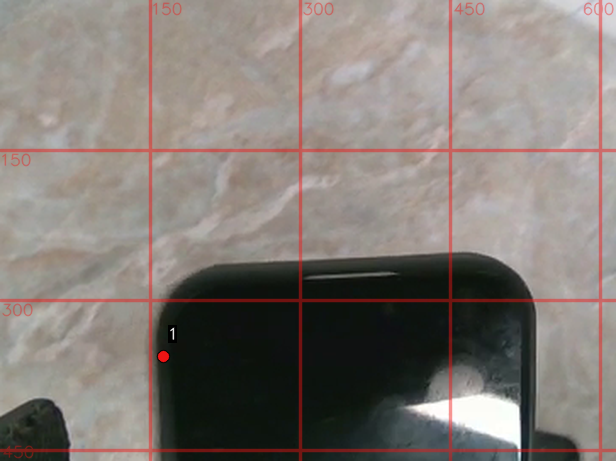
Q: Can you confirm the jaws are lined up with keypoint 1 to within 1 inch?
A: nope
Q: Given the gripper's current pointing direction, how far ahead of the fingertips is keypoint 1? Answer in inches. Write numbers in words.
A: one inch
